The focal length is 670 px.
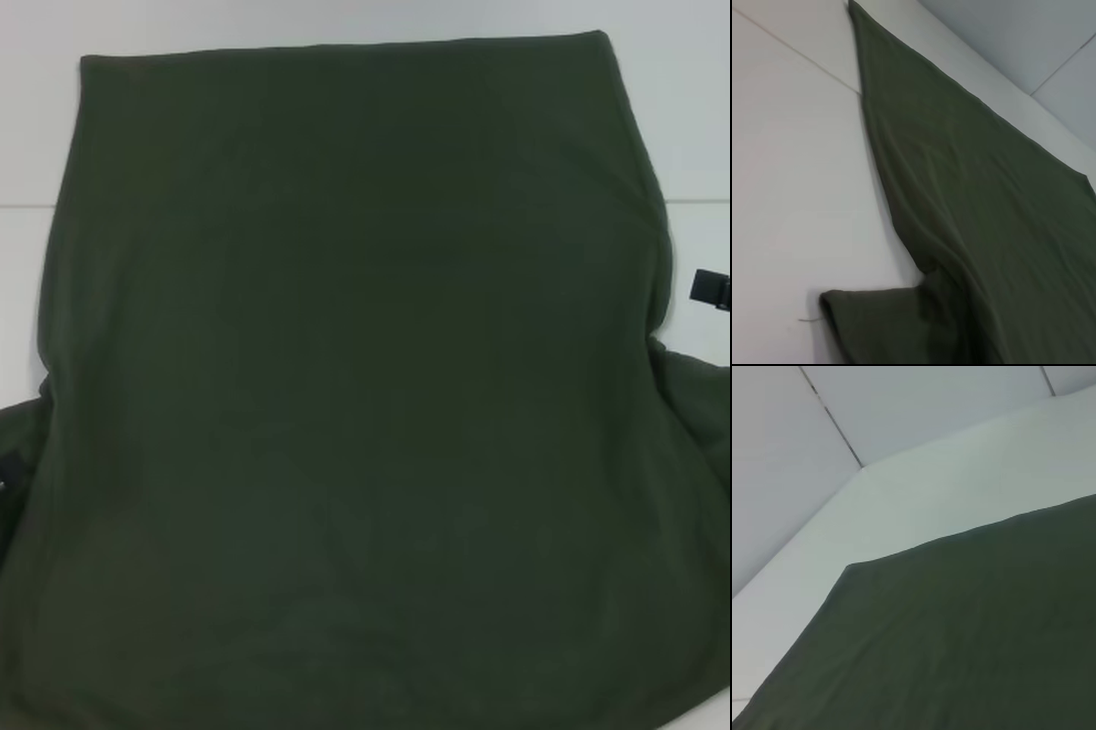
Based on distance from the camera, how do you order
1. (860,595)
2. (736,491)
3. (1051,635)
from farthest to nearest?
(736,491), (860,595), (1051,635)

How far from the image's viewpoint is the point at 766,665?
0.70m

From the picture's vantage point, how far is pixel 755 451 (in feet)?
3.40

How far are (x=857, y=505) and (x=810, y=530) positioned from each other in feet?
0.27

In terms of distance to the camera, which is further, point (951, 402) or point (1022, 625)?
point (951, 402)

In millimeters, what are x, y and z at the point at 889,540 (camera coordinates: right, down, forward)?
(-30, -9, 820)

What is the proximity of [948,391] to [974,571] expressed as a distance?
0.46 meters

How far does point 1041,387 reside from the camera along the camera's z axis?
93.9cm

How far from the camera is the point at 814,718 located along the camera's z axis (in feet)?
1.82

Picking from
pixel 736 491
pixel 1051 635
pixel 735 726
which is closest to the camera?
pixel 1051 635

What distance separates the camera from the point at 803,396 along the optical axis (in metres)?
1.11

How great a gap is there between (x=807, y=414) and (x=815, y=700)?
2.111ft

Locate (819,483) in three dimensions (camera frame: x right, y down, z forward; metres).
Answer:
(-0.156, -0.107, 1.123)

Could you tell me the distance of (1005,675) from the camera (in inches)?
18.27

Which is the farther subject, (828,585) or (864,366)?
(864,366)

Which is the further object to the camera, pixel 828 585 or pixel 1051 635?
pixel 828 585

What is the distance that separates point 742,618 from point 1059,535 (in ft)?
1.48

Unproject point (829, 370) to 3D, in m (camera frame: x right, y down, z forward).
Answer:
(-0.133, -0.280, 1.076)

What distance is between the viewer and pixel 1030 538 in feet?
2.04

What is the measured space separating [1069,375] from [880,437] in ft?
1.15

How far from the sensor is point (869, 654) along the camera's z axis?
0.60m

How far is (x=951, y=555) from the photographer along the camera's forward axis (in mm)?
685

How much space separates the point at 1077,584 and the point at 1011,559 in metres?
0.10
